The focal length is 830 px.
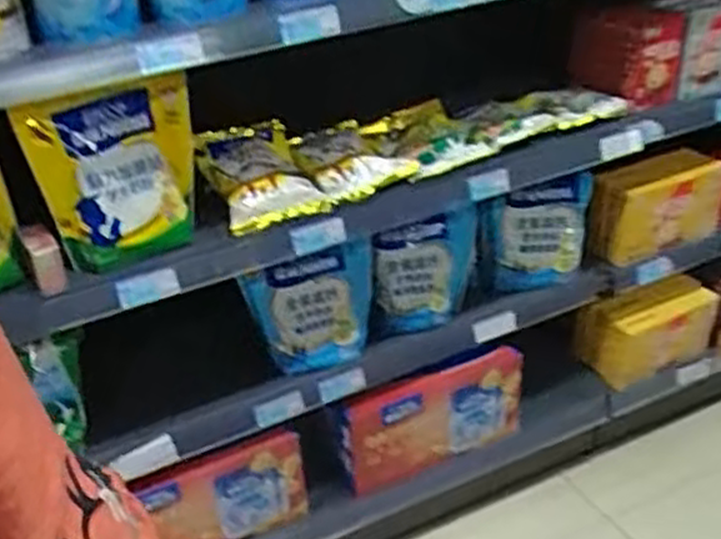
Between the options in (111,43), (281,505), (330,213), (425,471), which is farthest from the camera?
(425,471)

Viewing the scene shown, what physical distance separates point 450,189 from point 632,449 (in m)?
0.79

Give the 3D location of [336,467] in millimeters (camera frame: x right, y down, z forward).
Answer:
(-44, 364, 1509)

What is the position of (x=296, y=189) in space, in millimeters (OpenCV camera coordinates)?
(-99, -124, 1281)

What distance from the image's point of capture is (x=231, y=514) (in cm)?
143.7

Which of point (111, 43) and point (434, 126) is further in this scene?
point (434, 126)

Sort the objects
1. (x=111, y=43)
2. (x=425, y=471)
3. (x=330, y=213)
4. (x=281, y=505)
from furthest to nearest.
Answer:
(x=425, y=471) > (x=281, y=505) > (x=330, y=213) > (x=111, y=43)

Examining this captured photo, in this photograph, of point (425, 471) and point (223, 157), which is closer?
point (223, 157)

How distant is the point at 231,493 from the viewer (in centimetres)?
142.0

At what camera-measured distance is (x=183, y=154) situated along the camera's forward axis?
3.972 feet

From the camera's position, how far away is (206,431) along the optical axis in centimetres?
137.8

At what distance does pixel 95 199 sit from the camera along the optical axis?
1.15m

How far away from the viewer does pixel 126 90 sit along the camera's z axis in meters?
1.14

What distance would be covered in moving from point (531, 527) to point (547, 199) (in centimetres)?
66.0

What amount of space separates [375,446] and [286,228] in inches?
19.34

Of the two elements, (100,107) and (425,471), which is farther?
(425,471)

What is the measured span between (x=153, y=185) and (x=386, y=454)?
0.70 metres

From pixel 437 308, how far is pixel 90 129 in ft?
2.25

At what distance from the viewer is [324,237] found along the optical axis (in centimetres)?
125.2

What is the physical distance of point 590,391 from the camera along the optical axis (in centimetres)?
173.1

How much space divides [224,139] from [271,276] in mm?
247

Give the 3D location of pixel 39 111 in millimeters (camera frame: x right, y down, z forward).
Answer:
(-433, -213, 1106)

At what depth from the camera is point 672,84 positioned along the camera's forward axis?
144.9cm
